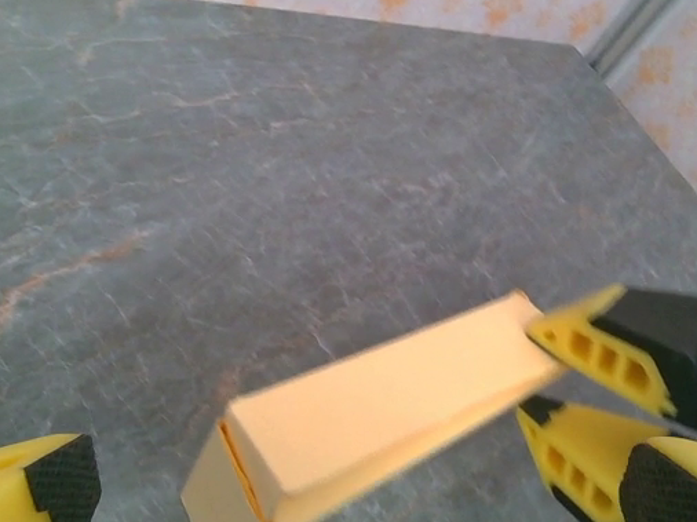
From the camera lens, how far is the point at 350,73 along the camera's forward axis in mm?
483

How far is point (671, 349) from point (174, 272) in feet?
0.807

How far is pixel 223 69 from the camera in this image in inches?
16.72

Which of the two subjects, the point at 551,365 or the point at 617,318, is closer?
the point at 617,318

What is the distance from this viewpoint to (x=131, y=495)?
0.239m

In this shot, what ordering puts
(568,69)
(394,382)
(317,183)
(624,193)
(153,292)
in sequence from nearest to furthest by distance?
(394,382) → (153,292) → (317,183) → (624,193) → (568,69)

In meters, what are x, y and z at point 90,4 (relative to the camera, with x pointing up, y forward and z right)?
(0.195, 0.412, -0.196)

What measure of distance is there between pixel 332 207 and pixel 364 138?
0.087 metres

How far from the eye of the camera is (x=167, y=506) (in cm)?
24.1

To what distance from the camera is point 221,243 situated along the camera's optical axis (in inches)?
13.04

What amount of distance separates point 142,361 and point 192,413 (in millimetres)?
37

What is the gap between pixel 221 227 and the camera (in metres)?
0.337

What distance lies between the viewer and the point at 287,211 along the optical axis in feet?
1.197

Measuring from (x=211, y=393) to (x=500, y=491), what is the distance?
17.0 centimetres

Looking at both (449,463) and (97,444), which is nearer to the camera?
(97,444)

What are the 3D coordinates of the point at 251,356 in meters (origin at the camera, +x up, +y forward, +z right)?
(-0.052, 0.297, -0.053)

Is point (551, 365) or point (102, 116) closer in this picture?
point (551, 365)

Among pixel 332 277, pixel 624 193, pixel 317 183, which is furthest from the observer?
pixel 624 193

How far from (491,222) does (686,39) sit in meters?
0.428

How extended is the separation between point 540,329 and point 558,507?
153 millimetres

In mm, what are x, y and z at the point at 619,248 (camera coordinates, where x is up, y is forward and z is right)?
(11, 480, 243)

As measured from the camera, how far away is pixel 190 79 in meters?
0.405

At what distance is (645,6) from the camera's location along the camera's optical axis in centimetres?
65.8
